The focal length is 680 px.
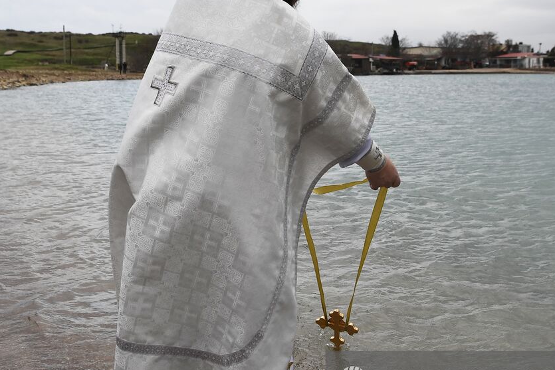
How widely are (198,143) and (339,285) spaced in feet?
10.7

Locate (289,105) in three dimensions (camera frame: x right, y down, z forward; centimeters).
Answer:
(4, -28, 240)

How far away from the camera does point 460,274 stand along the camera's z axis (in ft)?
19.2

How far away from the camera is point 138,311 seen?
2471 millimetres

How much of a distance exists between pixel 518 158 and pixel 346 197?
6.87 m

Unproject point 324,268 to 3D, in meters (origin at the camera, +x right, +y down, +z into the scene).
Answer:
(0.41, 0.74, 5.97)

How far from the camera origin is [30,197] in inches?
345

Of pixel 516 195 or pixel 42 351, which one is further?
pixel 516 195

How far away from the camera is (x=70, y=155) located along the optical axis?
1391 centimetres

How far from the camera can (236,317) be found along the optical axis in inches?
95.7

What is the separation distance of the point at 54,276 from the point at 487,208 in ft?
19.2

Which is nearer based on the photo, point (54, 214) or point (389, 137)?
point (54, 214)

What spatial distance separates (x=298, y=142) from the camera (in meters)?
2.51

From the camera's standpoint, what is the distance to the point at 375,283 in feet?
18.0

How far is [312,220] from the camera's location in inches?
312

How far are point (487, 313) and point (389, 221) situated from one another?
126 inches

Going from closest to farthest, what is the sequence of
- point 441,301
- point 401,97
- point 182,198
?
point 182,198
point 441,301
point 401,97

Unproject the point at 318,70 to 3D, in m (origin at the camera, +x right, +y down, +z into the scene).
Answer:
(0.15, -0.41, 2.42)

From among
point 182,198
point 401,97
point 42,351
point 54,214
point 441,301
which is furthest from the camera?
point 401,97

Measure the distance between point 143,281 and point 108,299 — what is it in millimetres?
2442

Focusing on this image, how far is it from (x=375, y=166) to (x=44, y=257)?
13.0 ft

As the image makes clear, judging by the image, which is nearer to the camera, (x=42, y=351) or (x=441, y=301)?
(x=42, y=351)

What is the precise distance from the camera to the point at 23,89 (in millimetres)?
46889
